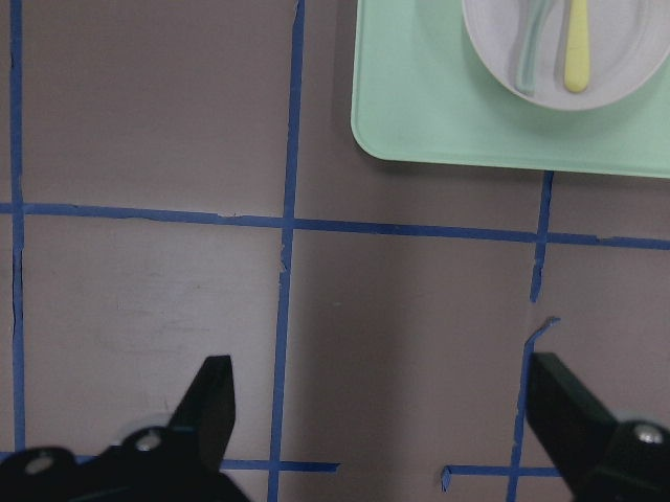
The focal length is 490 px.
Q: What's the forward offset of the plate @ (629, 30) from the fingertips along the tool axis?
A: 12.9 in
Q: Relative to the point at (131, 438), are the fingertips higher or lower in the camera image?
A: higher
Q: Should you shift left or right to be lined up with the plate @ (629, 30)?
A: right
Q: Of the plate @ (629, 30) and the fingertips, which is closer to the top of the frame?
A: the plate @ (629, 30)
